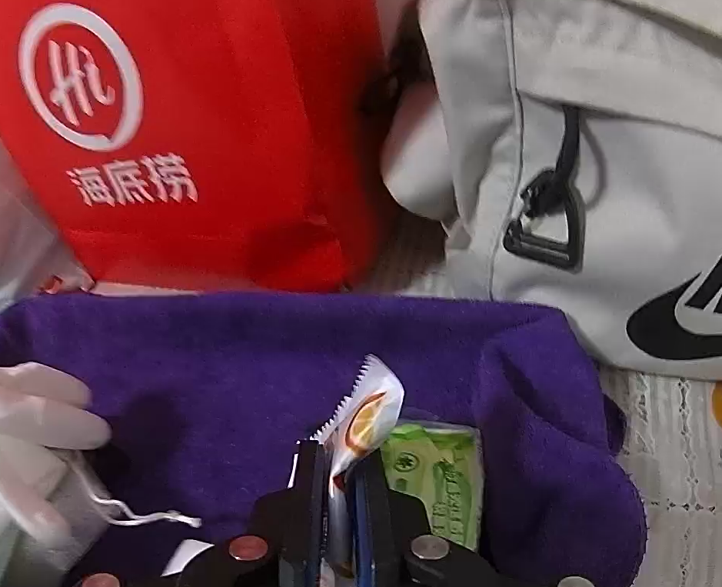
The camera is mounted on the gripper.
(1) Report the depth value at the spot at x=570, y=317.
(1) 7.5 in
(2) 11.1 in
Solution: 1
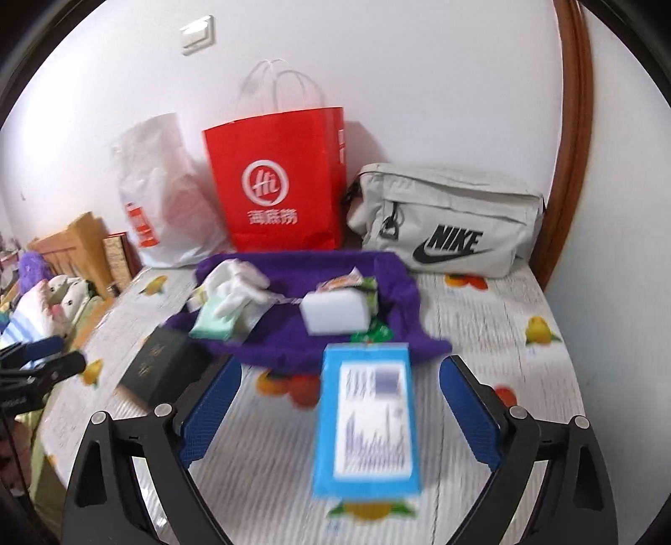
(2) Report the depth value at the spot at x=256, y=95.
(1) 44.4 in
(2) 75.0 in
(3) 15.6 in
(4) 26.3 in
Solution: 3
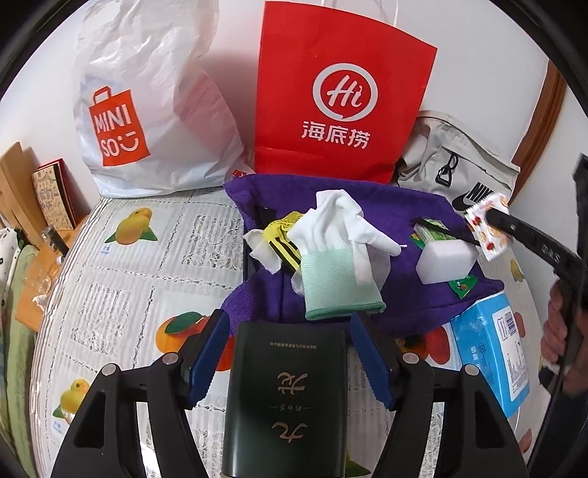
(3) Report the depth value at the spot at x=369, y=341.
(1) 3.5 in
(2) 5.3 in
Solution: 1
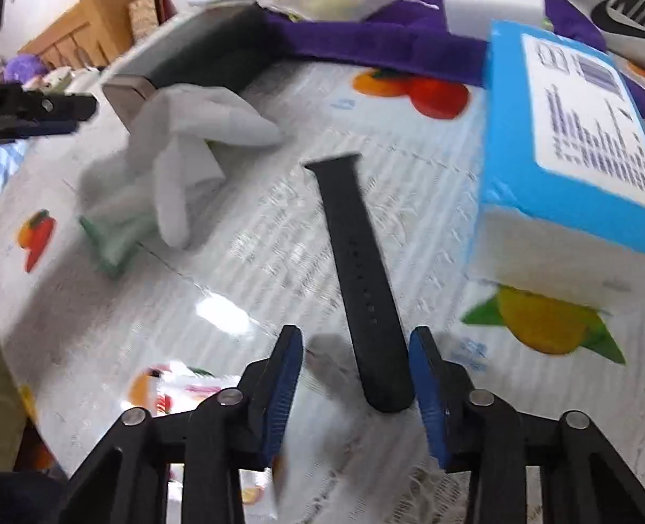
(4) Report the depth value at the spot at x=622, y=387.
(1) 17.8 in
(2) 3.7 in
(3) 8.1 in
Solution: 2
